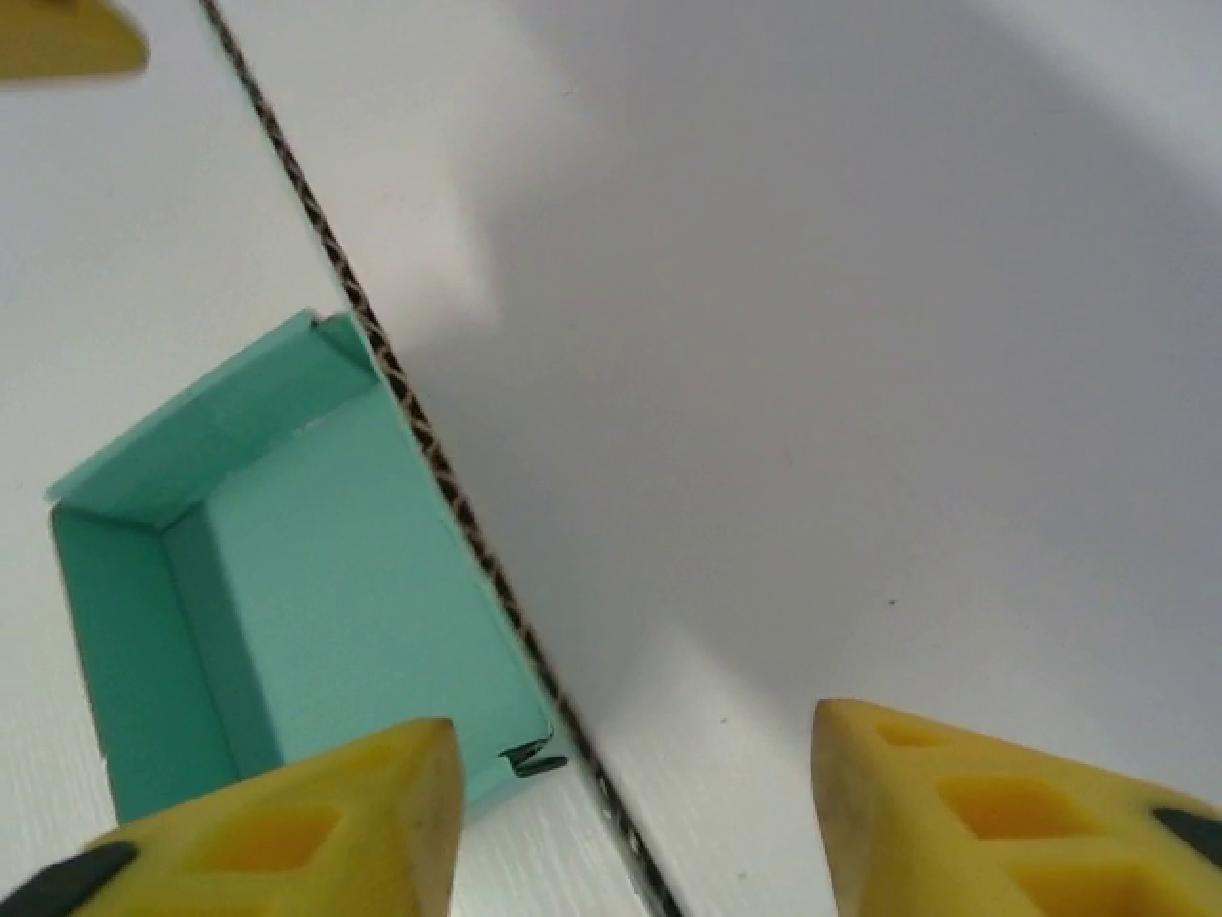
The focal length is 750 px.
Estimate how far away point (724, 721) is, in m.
0.203
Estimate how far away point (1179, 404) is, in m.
0.194
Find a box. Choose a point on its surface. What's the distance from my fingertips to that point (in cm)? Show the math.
Where the fingertips would meet: pixel (622, 740), depth ≈ 9.4 cm
Box: pixel (281, 597), depth ≈ 25.0 cm
Ahead = object depth - fingertip depth = 25.0 - 9.4 = 15.6 cm
Right of the fingertips ≈ -11.3 cm
Down from the fingertips ≈ 1.1 cm
Total distance = sqrt(ahead^2 + right^2 + down^2) = sqrt(15.6^2 + (-11.3)^2 + 1.1^2) = 19.3 cm
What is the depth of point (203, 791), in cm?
22.3
